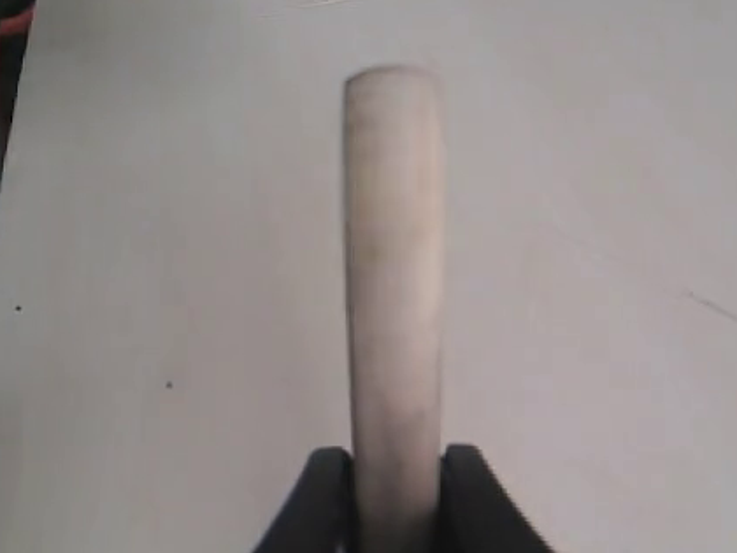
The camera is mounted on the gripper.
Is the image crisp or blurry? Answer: Somewhat blurry
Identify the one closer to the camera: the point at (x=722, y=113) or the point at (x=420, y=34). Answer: point at (x=722, y=113)
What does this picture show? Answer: A pale, rod-shaped object sits between the dark fingers of a gripper, above a plain light-coloured surface with a few small dark marks.
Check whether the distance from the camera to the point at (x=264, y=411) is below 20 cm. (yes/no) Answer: No
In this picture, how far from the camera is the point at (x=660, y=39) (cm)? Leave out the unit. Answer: 56.7
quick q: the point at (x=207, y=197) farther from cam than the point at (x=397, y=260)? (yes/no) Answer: Yes
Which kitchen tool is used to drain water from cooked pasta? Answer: A colander
